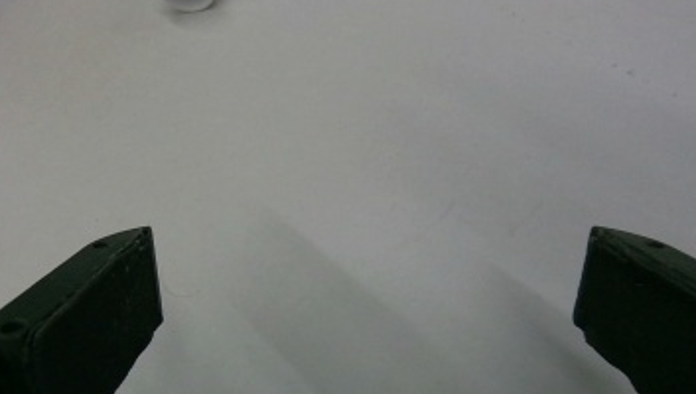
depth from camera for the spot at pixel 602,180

about 13.0 cm

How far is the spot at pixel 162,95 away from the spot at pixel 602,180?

about 15.6 cm

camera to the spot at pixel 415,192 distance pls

about 13.4 cm

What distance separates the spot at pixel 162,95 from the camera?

about 16.6 cm

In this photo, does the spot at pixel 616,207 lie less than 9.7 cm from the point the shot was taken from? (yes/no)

no

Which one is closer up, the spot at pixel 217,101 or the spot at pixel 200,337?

the spot at pixel 200,337

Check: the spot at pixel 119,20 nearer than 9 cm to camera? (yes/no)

no

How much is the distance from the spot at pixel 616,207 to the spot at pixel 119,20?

about 21.1 cm

